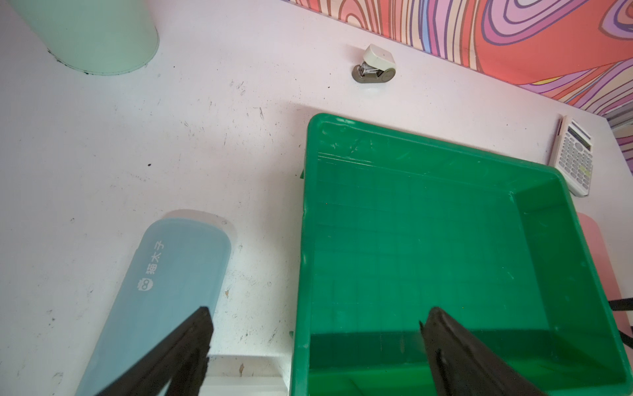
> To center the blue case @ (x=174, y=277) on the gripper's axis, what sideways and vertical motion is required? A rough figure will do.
left: 5 inches, then down: 2 inches
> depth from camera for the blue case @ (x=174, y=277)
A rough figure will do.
7 inches
